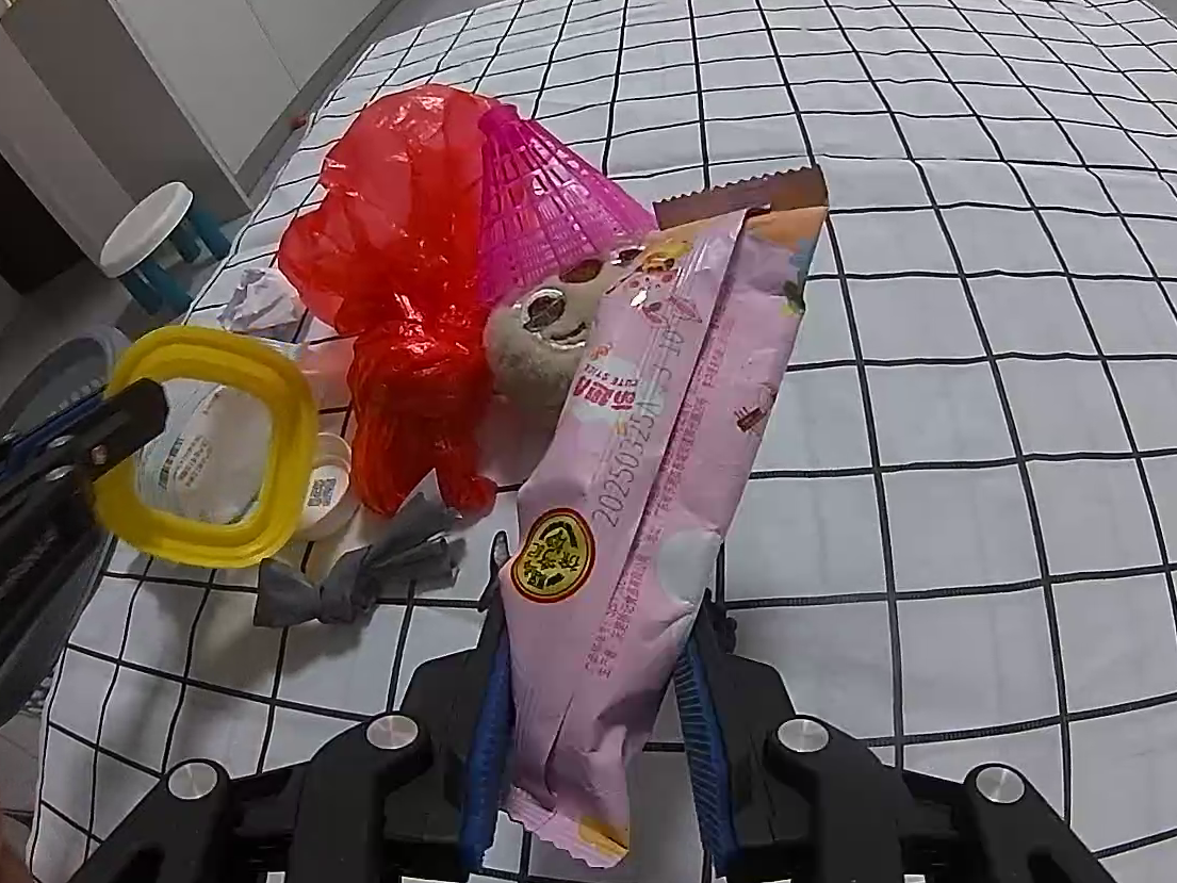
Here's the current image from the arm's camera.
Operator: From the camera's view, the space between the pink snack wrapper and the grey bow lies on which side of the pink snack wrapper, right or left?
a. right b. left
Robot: b. left
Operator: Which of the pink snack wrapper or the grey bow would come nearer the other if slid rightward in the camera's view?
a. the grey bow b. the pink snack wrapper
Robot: a. the grey bow
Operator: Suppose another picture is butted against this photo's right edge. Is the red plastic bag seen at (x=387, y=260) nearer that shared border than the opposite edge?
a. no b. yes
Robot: a. no
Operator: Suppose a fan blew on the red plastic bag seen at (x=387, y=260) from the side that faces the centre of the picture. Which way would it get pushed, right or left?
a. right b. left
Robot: b. left
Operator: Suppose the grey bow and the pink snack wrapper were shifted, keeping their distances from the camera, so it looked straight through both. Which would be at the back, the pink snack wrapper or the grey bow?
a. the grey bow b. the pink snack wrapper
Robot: a. the grey bow
